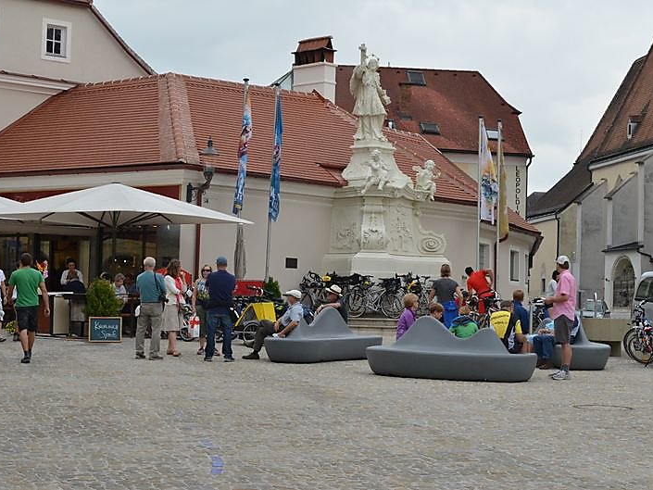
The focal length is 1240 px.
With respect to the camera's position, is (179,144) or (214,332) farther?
(179,144)

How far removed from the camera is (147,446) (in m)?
10.8

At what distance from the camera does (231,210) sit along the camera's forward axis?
32.9 metres

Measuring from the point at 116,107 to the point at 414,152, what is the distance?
10.6 metres

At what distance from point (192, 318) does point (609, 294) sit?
38.9 metres

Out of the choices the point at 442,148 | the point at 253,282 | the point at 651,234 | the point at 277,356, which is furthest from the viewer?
the point at 442,148

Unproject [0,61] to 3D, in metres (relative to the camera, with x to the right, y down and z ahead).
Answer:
(-10.10, -5.68, 38.48)

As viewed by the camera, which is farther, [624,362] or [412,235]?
[412,235]

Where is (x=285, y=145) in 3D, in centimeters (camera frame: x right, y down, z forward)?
(-118, -287, 3608)

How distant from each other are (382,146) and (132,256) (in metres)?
7.44

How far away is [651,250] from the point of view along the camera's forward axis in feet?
194

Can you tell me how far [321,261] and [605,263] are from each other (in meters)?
31.8

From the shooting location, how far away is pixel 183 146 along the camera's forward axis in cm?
3269

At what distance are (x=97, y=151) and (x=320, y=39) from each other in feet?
43.6

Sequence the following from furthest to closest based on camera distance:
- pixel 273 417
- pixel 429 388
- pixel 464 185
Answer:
1. pixel 464 185
2. pixel 429 388
3. pixel 273 417

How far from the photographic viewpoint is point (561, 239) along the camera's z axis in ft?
252

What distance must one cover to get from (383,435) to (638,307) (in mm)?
13700

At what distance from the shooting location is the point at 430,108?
78809 millimetres

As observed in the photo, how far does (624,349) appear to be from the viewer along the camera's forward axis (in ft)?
78.8

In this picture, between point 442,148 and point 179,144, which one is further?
point 442,148

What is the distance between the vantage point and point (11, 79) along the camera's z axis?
1509 inches

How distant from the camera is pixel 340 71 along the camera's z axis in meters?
79.3

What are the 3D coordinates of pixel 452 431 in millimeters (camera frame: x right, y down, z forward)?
(1232, 1820, 12183)
